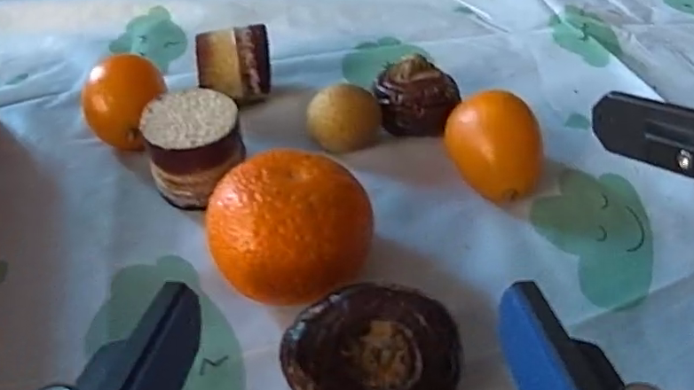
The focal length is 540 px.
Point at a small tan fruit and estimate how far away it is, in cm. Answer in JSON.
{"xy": [343, 115], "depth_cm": 19.2}
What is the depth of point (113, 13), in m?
0.292
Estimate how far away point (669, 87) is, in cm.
24.6
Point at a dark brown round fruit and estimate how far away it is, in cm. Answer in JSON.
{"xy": [372, 359], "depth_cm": 11.3}
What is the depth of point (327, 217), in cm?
13.4
